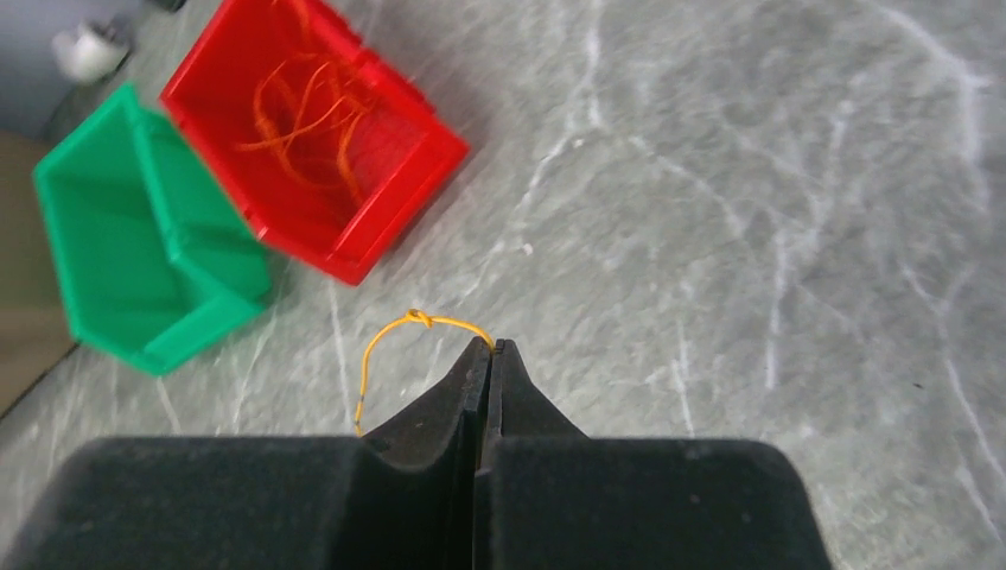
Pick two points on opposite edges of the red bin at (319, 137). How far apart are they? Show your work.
True span ≈ 18.3 cm
Opposite edges: (202, 35), (404, 227)
Span in the image = √((404 − 202)² + (227 − 35)²) = 279 px
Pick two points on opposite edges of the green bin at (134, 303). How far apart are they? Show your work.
True span ≈ 18.6 cm
Opposite edges: (61, 143), (207, 346)
Span in the image = √((207 − 61)² + (346 − 143)²) = 250 px
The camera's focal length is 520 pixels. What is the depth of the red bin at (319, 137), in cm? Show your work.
Distance from the camera = focal length × true span ÷ span in the image = 520 × 18.3 ÷ 279 = 34.1 cm
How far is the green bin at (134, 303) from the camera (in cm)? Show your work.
Distance from the camera = focal length × true span ÷ span in the image = 520 × 18.6 ÷ 250 = 38.7 cm
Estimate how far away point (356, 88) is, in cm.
34.0
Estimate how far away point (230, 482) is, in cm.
3.1
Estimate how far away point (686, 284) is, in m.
0.287
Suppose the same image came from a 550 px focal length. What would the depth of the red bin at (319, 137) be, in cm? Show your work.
Distance from the camera = focal length × true span ÷ span in the image = 550 × 18.3 ÷ 279 = 36.1 cm
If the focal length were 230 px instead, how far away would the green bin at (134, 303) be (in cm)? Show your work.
Distance from the camera = focal length × true span ÷ span in the image = 230 × 18.6 ÷ 250 = 17.1 cm
